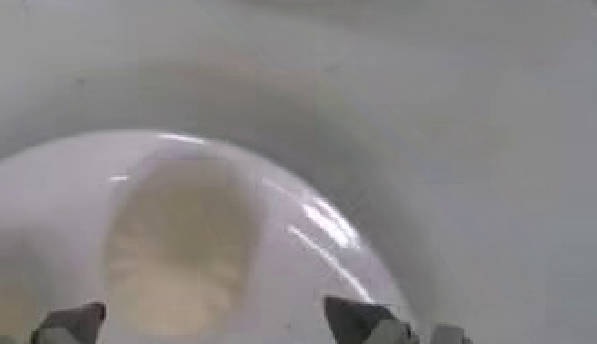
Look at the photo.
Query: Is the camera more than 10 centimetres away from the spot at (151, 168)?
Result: yep
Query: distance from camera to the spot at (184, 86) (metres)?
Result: 0.348 metres
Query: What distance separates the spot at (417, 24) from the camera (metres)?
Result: 0.389 metres
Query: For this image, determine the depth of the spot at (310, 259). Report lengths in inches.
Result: 13.3 inches
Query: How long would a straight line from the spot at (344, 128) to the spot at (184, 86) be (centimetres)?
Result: 9.9 centimetres
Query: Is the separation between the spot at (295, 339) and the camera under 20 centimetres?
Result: nope
